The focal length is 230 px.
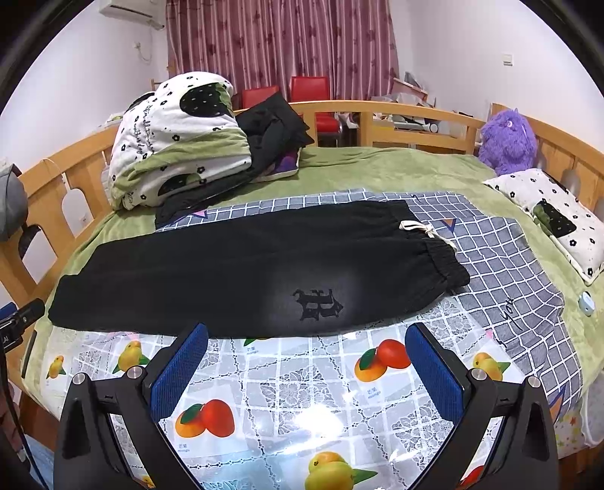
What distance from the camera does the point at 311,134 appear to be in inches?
39.52

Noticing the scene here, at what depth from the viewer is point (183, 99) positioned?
54.7cm

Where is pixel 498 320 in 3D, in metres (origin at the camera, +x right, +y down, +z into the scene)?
(0.329, 0.108, 0.287)

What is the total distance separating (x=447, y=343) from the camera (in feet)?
0.92

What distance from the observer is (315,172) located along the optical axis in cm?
82.7

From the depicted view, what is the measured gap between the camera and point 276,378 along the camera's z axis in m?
0.27

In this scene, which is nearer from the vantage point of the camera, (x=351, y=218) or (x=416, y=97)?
(x=351, y=218)

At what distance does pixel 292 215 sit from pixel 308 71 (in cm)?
208.5

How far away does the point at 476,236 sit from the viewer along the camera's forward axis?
0.45 m

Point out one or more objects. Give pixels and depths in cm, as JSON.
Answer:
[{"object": "printed emblem", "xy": [319, 303], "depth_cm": 34.6}, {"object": "elastic waistband", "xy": [442, 260], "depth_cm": 36.7}, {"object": "checked sheet", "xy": [502, 256], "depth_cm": 39.5}]

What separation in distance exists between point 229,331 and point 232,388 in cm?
9.1

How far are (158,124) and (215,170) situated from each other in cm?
26.9

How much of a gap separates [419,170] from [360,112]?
0.41 metres

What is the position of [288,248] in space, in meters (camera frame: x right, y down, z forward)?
(-0.036, -0.017, 0.461)

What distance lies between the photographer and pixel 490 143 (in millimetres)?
841

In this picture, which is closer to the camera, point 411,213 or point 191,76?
point 411,213

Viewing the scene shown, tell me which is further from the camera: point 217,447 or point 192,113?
point 192,113

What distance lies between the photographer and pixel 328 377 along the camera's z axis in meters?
0.27
